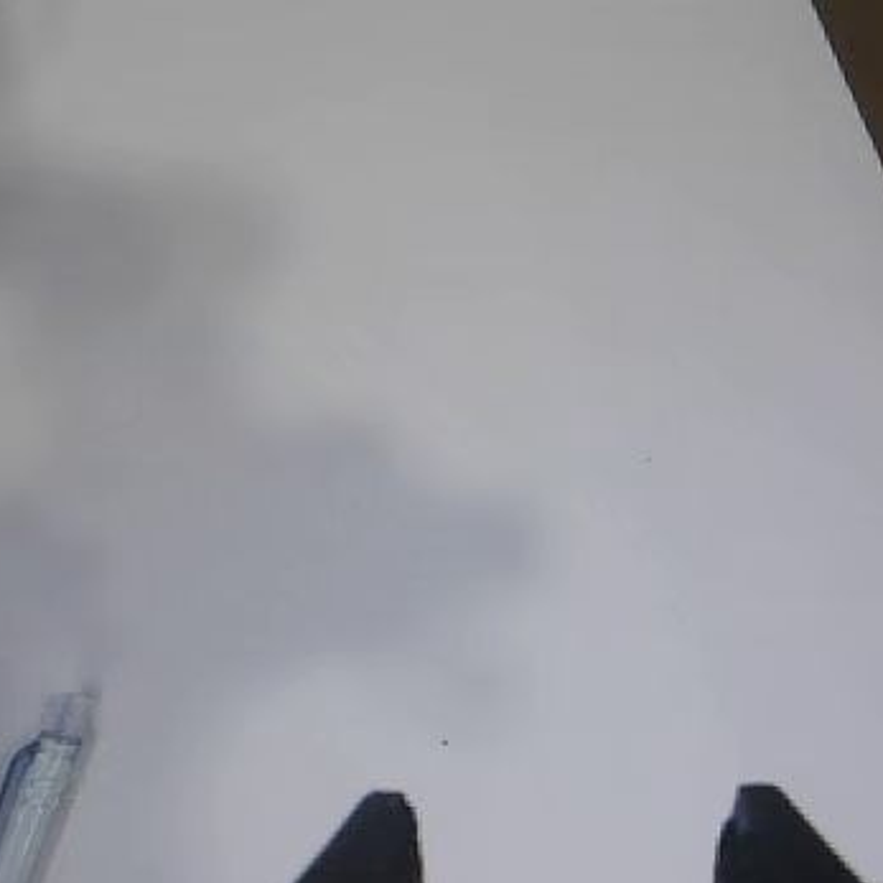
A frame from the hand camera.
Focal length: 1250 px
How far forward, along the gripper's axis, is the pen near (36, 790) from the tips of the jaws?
approximately 18.2 centimetres
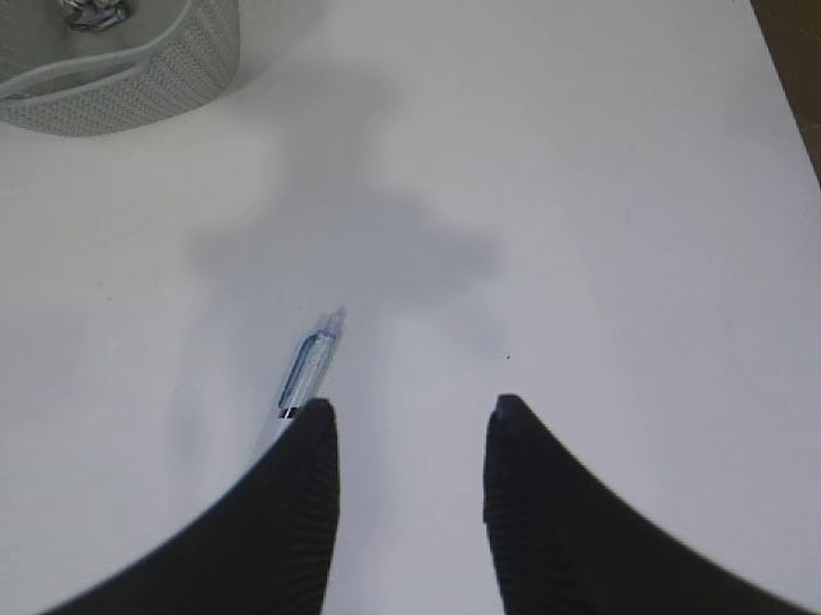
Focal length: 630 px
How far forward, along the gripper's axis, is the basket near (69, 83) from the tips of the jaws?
approximately 22.2 centimetres
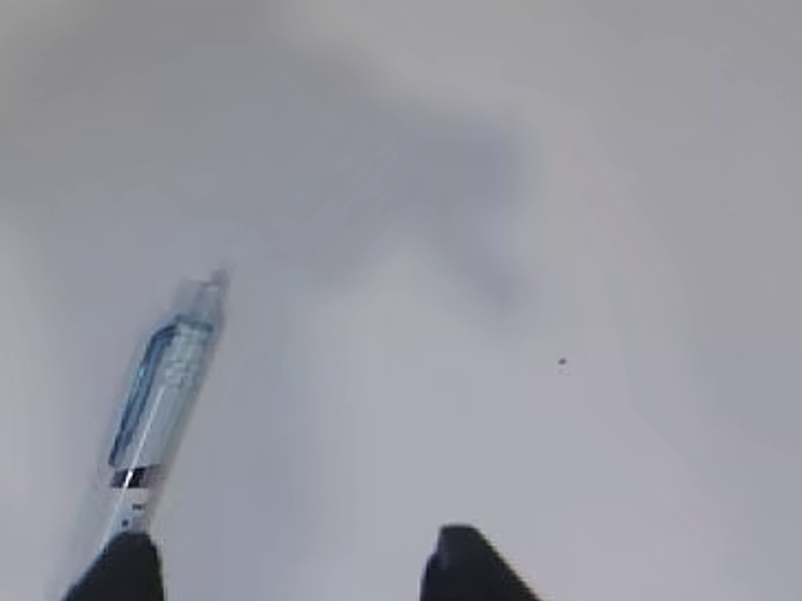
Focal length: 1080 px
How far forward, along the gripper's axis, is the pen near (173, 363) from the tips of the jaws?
approximately 17.3 centimetres
